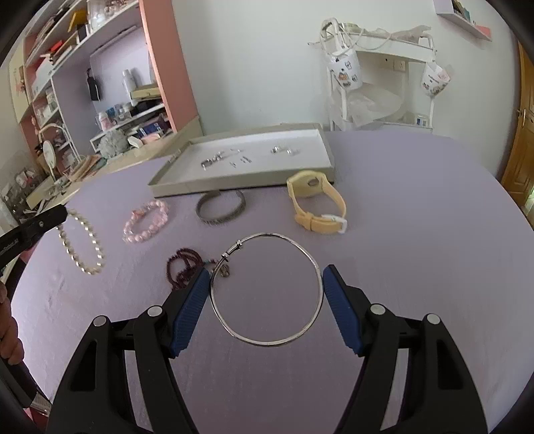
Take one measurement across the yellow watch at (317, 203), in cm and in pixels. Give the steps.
Real span ≈ 5.5 cm
Edge pixels: (294, 209), (342, 197)
Span in pixels = √((342 − 294)² + (209 − 197)²) = 49 px
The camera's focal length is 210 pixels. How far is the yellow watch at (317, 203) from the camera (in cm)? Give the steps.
Depth = focal length × real span / span in pixels = 210 × 5.5 / 49 = 23.6 cm
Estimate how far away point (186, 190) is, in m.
0.299
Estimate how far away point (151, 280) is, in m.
0.197
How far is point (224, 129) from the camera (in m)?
0.886
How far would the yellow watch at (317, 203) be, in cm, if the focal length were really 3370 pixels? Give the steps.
Depth = focal length × real span / span in pixels = 3370 × 5.5 / 49 = 378.3 cm
